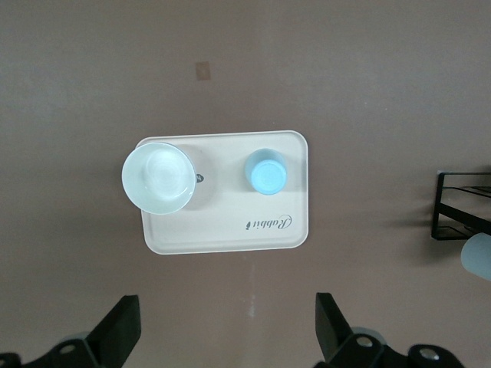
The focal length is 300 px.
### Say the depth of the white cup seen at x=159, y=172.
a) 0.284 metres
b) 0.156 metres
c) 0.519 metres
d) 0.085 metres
c

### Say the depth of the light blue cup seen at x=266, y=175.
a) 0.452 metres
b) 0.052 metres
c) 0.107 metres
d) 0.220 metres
a

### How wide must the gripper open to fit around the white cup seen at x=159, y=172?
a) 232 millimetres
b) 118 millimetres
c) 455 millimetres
b

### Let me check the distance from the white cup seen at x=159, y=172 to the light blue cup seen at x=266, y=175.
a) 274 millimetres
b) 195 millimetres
b

